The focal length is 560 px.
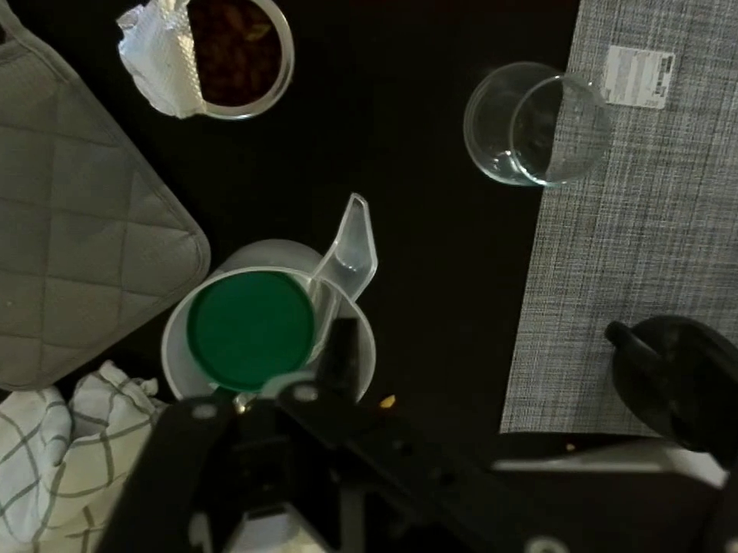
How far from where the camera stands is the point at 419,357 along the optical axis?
526 millimetres

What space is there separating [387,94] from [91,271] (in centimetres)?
26.8

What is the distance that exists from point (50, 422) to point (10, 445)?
6.1 centimetres

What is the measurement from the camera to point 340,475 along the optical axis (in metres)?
0.097

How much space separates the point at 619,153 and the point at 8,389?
544 mm

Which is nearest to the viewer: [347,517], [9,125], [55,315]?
[347,517]

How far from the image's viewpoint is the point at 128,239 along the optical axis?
1.453 feet

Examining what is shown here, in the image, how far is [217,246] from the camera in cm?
47.0

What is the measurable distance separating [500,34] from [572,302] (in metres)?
0.249

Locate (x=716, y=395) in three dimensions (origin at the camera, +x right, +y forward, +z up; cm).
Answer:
(8.2, 12.8, -2.8)

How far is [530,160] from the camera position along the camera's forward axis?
1.523ft

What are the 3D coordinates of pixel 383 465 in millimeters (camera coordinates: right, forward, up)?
(2, 87, -29)

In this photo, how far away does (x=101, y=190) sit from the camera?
0.430 meters

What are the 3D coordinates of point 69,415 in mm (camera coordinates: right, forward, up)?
(-239, 467, -112)

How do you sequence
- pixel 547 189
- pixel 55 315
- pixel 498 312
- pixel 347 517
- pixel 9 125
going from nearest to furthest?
pixel 347 517
pixel 9 125
pixel 55 315
pixel 547 189
pixel 498 312

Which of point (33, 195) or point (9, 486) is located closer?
point (33, 195)

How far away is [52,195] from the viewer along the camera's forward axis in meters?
0.427

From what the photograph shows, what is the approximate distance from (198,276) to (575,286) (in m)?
0.335

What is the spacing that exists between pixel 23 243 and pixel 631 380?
1.667ft

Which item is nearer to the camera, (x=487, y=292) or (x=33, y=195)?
(x=33, y=195)

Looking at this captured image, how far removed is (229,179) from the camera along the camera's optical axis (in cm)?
45.2

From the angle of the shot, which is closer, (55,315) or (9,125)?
(9,125)

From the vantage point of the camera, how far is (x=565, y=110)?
1.525 feet
